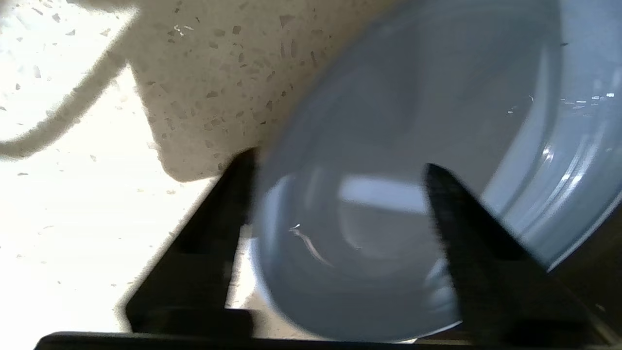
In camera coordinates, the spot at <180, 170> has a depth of 12.4 cm.
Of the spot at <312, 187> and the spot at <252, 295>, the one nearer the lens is the spot at <312, 187>.
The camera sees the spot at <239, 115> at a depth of 11.9 cm.
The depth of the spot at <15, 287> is 12.8 cm.
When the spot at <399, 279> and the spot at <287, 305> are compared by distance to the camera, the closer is the spot at <287, 305>.
